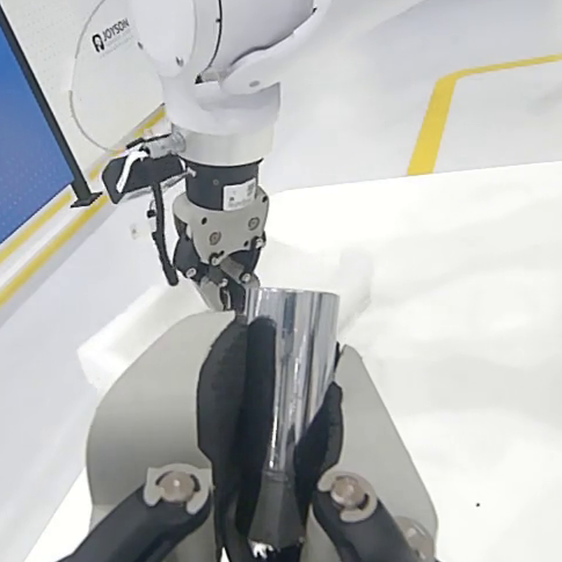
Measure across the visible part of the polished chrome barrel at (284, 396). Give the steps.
Real size: about 4.8 cm
Edge pixels: (273, 547), (292, 290)
Apparent size = sqrt((292 - 273)^2 + (547 - 290)^2) = 258 px
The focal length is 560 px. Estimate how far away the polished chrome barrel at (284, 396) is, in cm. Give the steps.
Distance from the camera = focal length * real size / apparent size = 560 * 4.8 / 258 = 10.4 cm
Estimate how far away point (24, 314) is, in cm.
215.7
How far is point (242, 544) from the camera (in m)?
0.106
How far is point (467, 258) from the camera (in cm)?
56.2
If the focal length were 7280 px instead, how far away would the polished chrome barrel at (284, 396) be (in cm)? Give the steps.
Distance from the camera = focal length * real size / apparent size = 7280 * 4.8 / 258 = 135.4 cm
